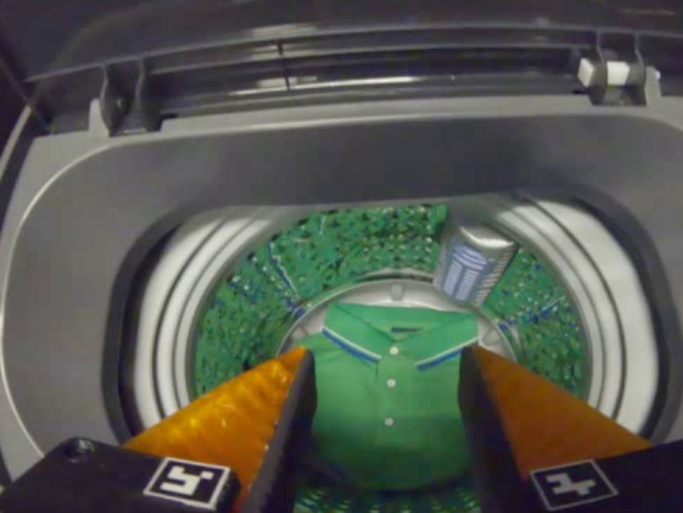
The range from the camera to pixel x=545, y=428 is 10.1 cm.
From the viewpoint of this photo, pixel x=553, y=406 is 11.1 cm away.
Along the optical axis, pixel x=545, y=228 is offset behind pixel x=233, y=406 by 7.1 cm.
